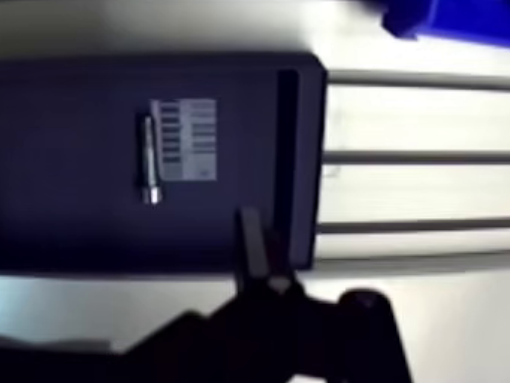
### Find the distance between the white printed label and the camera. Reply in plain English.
The distance from the camera to the white printed label is 12.6 inches.

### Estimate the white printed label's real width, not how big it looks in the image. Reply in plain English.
To fit around the white printed label, the fingers should spread 1.3 inches.

